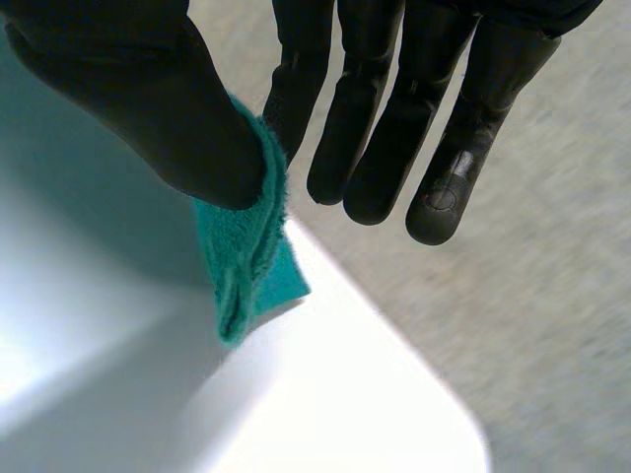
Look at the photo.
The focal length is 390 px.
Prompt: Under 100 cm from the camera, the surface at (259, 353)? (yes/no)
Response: yes

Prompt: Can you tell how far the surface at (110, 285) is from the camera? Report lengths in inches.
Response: The distance between the lens and the surface at (110, 285) is 14.2 in.

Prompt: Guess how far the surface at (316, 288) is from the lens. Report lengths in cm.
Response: In this image, the depth of the surface at (316, 288) is roughly 57.7 cm.

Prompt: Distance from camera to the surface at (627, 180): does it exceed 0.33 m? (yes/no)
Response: yes

